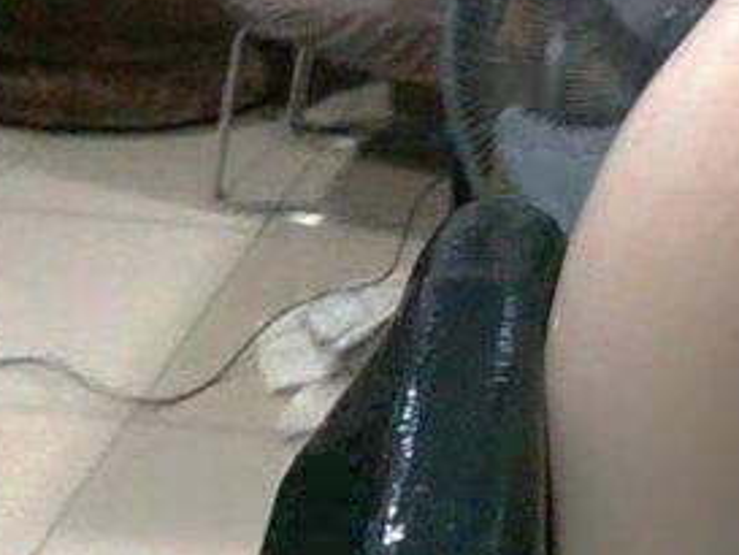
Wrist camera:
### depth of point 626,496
66 millimeters.

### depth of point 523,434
63 millimeters.

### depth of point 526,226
82 millimeters.

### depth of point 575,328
66 millimeters.

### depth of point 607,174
66 millimeters.

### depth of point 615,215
63 millimeters.

